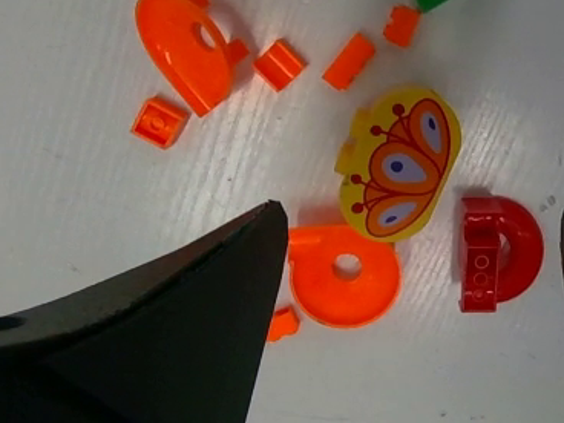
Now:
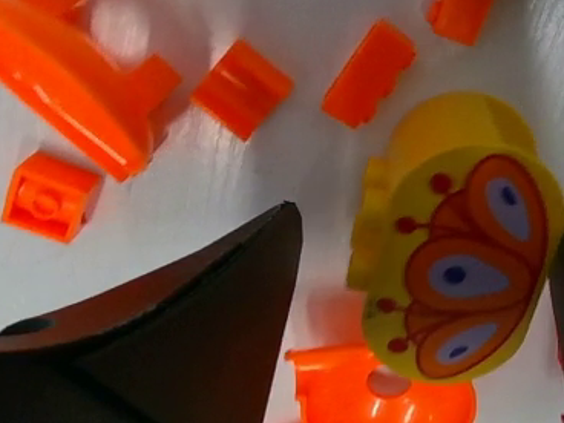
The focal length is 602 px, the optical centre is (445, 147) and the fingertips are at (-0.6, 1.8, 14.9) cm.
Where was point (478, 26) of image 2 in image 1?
[410, 37]
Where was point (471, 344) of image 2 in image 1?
[399, 214]
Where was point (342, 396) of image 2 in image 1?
[318, 267]
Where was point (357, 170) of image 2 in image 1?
[340, 118]
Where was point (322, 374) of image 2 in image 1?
[307, 248]
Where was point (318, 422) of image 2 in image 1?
[301, 286]
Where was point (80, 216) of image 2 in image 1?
[173, 135]
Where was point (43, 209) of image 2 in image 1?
[155, 127]
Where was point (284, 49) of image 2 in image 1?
[305, 45]
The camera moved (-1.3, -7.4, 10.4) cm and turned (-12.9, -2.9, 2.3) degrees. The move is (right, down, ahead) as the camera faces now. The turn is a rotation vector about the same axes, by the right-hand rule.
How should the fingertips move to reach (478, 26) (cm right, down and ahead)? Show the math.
In image 1: (410, 37)
Lens distortion: small
With the camera's turn undone = (410, 37) rotated by (12.9, 2.9, -2.3) degrees = (432, -110)
Parallax in y = -110 - 26 = -136 px
Pixels from centre = -110 - 147 = -257 px
Depth = (focal length · move down - pixels from centre · move ahead) / parallax = (602 · (-7.4) - (-257) · 10.4) / (-136) = (-4454.8 - (-2672.8)) / (-136) = -1782 / (-136) = 13.1 cm
Right of the camera = (x - centre x) · depth / focal length = (478 - 445) · 13.1 / 602 = 0.7 cm
Down from the camera = (y - centre y) · depth / focal length = (26 - 147) · 13.1 / 602 = -2.6 cm
From the fingertips = (right, down, depth) - fingertips = (0.7, -2.6, 13.1) - (-0.6, 1.8, 14.9) = (1.3, -4.4, -1.8) cm
Between the fingers? no
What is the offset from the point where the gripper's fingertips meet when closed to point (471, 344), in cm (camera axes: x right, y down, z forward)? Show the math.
In image 1: (399, 214)
Lens distortion: small
With the camera's turn undone = (399, 214) rotated by (12.9, 2.9, -2.3) degrees = (430, 79)
Parallax in y = 79 - 344 = -265 px
Pixels from centre = 79 - 147 = -68 px
Depth = (focal length · move down - pixels from centre · move ahead) / parallax = (602 · (-7.4) - (-68) · 10.4) / (-265) = (-4454.8 - (-707.2)) / (-265) = -3747.6 / (-265) = 14.1 cm
Right of the camera = (x - centre x) · depth / focal length = (471 - 445) · 14.1 / 602 = 0.6 cm
Down from the camera = (y - centre y) · depth / focal length = (344 - 147) · 14.1 / 602 = 4.6 cm
From the fingertips = (right, down, depth) - fingertips = (0.6, 4.6, 14.1) - (-0.6, 1.8, 14.9) = (1.2, 2.8, -0.8) cm
Between the fingers? maybe
